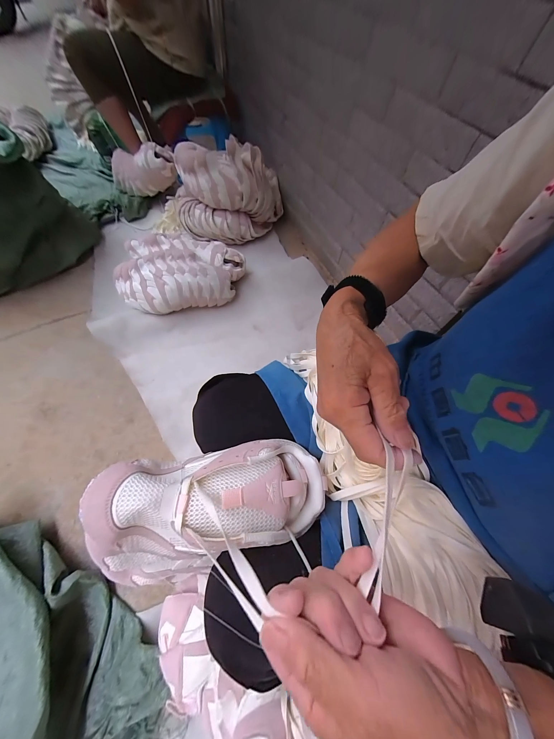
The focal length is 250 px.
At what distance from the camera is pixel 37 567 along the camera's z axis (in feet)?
1.761

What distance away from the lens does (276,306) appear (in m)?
0.963

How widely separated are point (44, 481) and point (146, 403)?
31.5 centimetres

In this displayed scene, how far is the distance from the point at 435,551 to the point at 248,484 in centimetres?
20.1

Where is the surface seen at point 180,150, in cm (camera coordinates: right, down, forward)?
(-36.6, -83.4, 95.0)

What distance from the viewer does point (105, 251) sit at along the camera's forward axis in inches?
45.78

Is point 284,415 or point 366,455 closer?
point 366,455

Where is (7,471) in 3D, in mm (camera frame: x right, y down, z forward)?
(-747, 282, 692)

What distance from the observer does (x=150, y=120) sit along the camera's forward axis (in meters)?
1.361

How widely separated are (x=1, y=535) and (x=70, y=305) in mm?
757

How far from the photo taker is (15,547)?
550 millimetres

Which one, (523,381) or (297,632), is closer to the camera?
(297,632)

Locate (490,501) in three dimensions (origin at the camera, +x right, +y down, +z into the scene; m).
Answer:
(0.187, 0.116, 0.219)

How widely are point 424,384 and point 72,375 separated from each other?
0.991m

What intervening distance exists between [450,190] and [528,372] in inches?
6.97

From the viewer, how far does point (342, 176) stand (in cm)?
79.3

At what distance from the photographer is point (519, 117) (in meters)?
0.406

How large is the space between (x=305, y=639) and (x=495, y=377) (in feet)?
0.729

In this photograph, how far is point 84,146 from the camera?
163.0 cm

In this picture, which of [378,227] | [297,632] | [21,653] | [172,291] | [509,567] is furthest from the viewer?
[172,291]

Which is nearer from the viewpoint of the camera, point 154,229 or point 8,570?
point 8,570

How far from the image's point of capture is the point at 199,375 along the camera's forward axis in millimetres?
796

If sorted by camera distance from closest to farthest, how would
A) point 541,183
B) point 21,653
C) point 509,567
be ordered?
point 541,183, point 509,567, point 21,653
